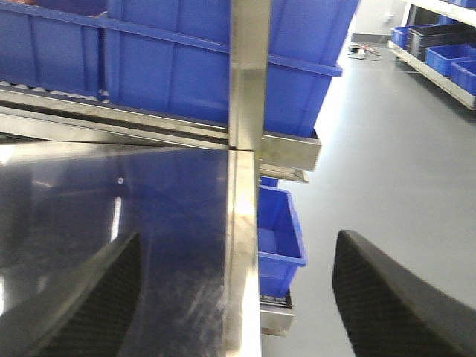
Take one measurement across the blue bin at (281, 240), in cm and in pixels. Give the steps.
Real size ≈ 40.4 cm
Opposite edges: (280, 190), (283, 295)
Apparent size = √((283 − 280)² + (295 − 190)²) = 105 px
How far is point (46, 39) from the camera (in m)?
0.747
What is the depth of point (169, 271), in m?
0.445
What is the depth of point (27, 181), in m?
0.596
